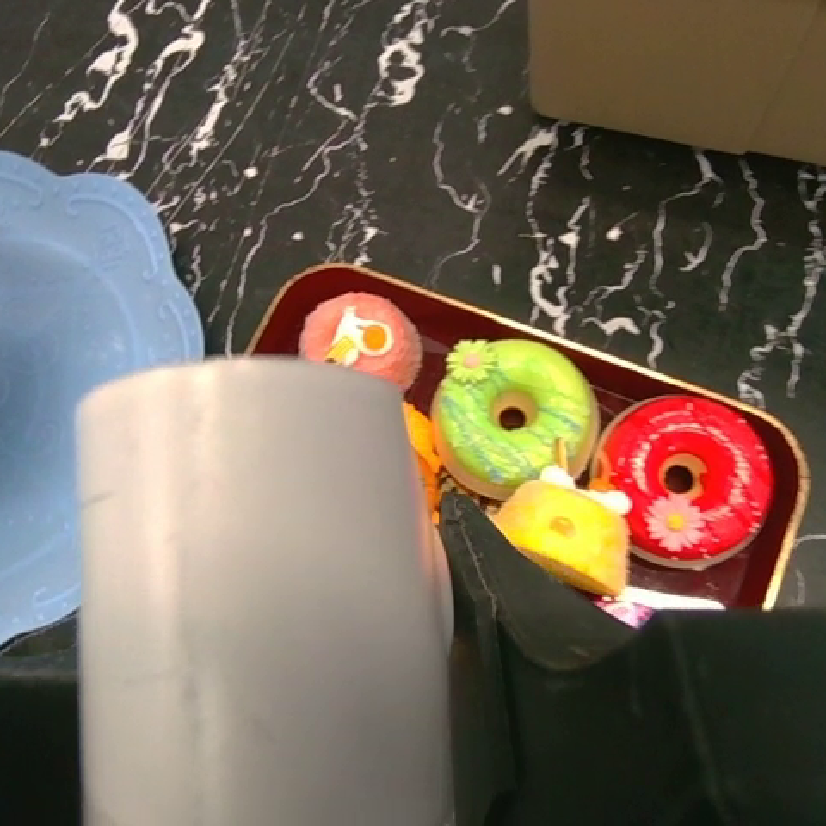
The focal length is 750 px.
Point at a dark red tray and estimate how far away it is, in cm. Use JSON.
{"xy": [739, 584], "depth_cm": 29.9}
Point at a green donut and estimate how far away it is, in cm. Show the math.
Location: (511, 377)
Edges: (432, 421), (598, 415)
Apparent span = √((598 - 432)² + (421 - 415)²) = 166 px
True span ≈ 6.7 cm
Distance from the camera = focal length · true span / apparent span = 750 · 6.7 / 166 = 30.3 cm
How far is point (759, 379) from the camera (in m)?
0.33
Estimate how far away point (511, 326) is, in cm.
32.8
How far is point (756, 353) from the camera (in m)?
0.33
